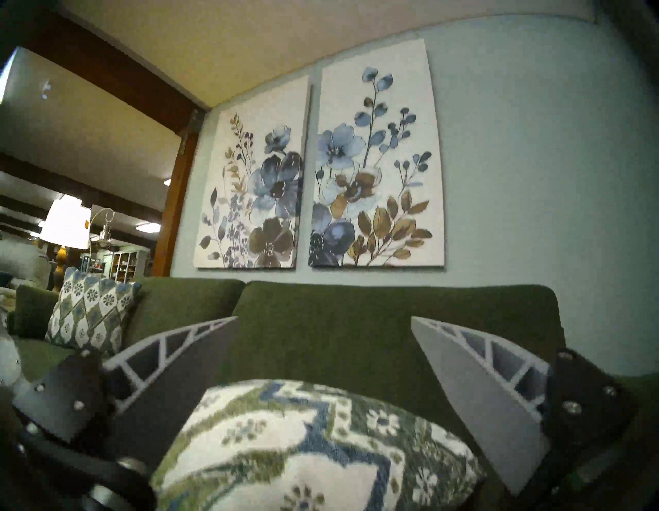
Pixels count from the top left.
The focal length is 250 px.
1. So how much further back is the surface at (375, 20) than the twin patterned cushion at (89, 314), then?
About 0.9 ft.
2. So how much further back is the surface at (115, 232) than the surface at (339, 107), then?
About 13.8 ft.
3. So how much further back is the surface at (204, 243) than the surface at (485, 194), then?
About 2.3 ft.
4. So how much further back is the surface at (249, 162) than the surface at (273, 268), then?
About 0.7 ft.
5. how far between the twin patterned cushion at (89, 314) and the surface at (204, 243)
About 2.6 ft.
